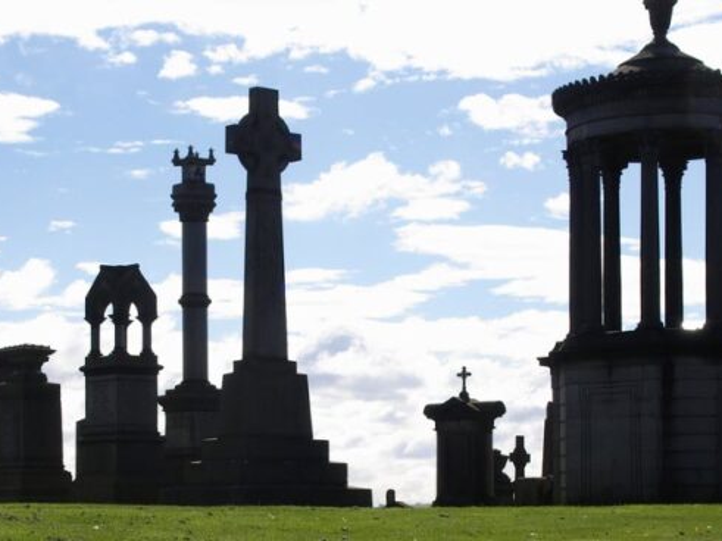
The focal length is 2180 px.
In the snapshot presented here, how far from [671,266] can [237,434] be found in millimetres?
9934

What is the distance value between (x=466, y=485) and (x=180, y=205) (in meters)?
12.1

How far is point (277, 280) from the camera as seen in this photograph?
33569 mm

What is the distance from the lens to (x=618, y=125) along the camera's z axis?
37.6 m

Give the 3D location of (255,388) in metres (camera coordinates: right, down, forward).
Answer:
(-1.60, 1.79, 32.87)

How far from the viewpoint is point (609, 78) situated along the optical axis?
1476 inches

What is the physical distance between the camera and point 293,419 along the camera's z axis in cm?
3299

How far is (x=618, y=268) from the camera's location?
3875 centimetres

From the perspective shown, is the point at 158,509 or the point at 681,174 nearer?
the point at 158,509

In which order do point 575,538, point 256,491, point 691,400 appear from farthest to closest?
point 691,400 > point 256,491 > point 575,538

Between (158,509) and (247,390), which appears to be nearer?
(158,509)

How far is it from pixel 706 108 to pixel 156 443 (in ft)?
37.5

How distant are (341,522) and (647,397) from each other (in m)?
14.6

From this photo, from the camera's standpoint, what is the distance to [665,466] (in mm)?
37304

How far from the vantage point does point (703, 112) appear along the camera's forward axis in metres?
37.3

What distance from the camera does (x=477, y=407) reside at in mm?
36954

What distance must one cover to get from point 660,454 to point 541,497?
10.4 feet

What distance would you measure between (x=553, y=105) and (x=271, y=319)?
826 centimetres

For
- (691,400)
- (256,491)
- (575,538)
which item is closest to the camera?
(575,538)

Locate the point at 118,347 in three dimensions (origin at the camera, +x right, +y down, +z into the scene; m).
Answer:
(-4.65, 1.48, 41.69)

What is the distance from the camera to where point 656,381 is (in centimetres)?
3733

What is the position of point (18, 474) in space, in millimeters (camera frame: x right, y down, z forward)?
(-5987, 3562, 37912)

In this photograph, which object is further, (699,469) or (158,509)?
(699,469)
